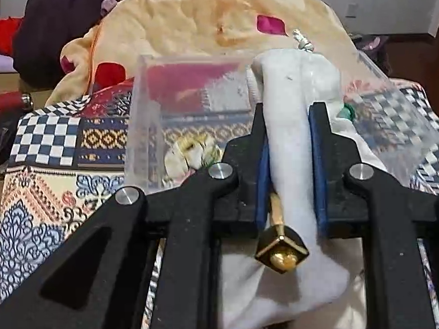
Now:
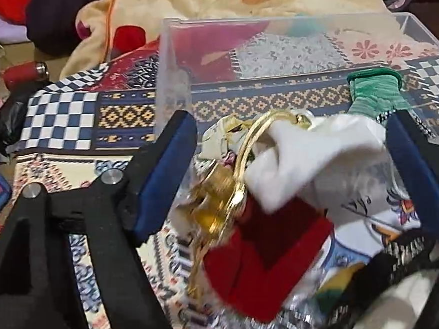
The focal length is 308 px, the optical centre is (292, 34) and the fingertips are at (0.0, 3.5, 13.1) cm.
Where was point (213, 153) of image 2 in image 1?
[176, 170]
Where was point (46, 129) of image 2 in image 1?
[33, 146]
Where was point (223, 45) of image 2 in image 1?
[195, 83]
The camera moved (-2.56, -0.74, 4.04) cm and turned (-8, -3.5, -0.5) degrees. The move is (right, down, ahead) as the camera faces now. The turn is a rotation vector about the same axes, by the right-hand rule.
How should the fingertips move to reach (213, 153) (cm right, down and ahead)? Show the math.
Match in image 1: (176, 170)
Lens distortion: too large to triangulate
Depth ≈ 20.4 cm
Right of the camera ≈ -5.7 cm
Down from the camera ≈ 8.5 cm
Offset = (right, down, depth) - fingertips = (-5.7, 8.5, 20.4) - (0.0, 3.5, 13.1) = (-5.7, 5.0, 7.3) cm
Between the fingers? no
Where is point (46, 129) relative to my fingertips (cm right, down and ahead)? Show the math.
Match in image 1: (33, 146)
Lens distortion: too large to triangulate
Depth ≈ 21.2 cm
Right of the camera ≈ -23.5 cm
Down from the camera ≈ 9.0 cm
Offset = (right, down, depth) - fingertips = (-23.5, 9.0, 21.2) - (0.0, 3.5, 13.1) = (-23.5, 5.5, 8.1) cm
Between the fingers? no
